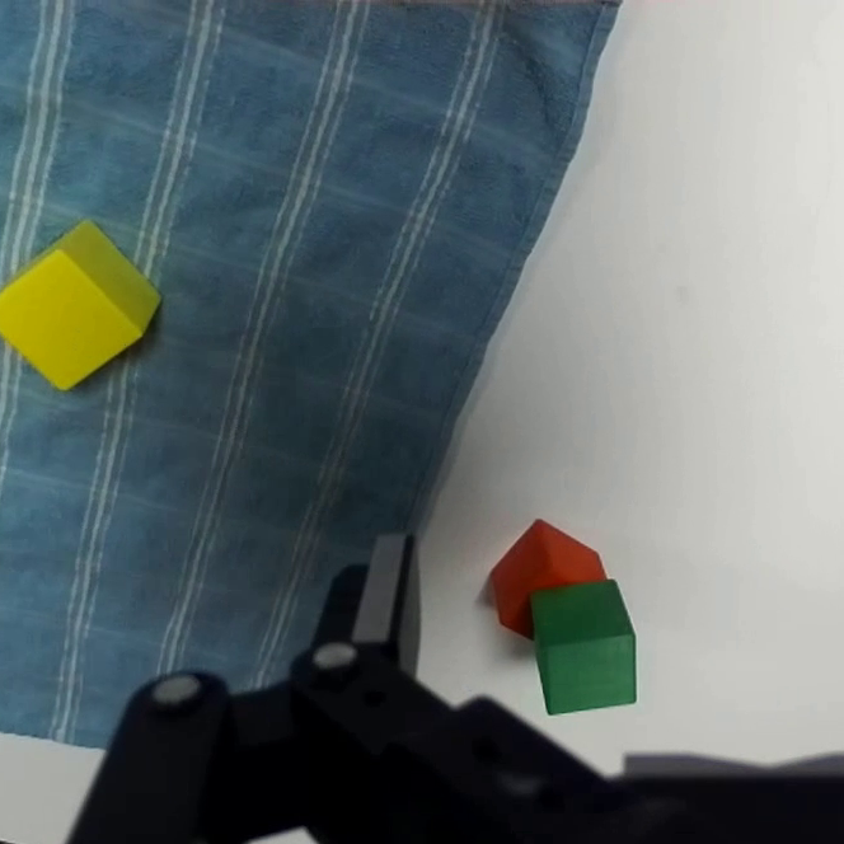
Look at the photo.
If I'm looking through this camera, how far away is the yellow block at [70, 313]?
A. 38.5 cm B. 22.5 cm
A
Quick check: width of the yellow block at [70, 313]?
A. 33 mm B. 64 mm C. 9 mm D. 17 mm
B
